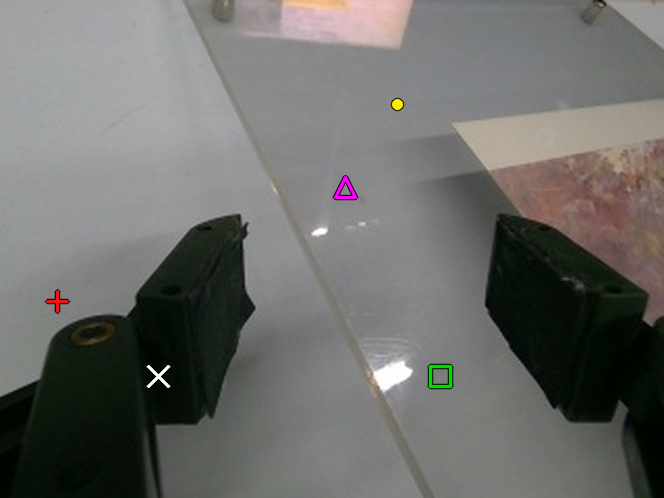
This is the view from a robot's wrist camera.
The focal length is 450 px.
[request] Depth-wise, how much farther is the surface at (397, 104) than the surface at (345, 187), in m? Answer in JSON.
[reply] {"estimate_m": 0.027}
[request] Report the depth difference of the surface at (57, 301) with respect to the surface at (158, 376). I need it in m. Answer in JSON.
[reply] {"estimate_m": 0.039}
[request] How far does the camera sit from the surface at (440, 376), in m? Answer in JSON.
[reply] {"estimate_m": 0.138}
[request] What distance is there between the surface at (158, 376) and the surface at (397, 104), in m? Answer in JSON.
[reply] {"estimate_m": 0.147}
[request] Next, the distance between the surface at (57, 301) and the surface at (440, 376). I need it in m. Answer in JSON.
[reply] {"estimate_m": 0.108}
